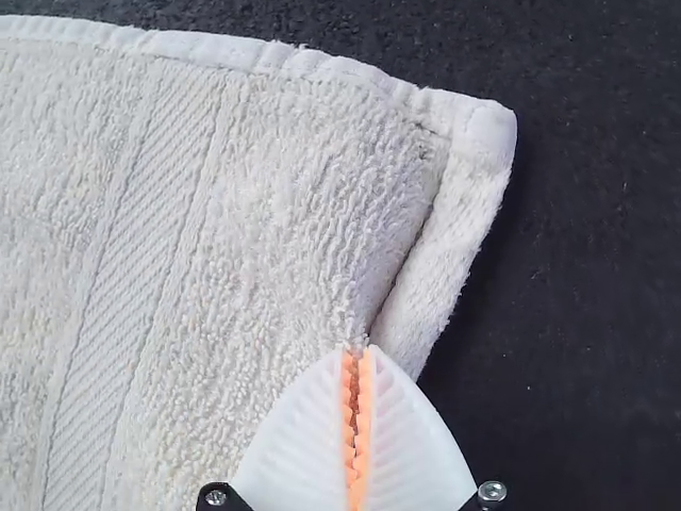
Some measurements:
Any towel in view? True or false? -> True
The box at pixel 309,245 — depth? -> I can't spot any box.
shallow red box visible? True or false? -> False
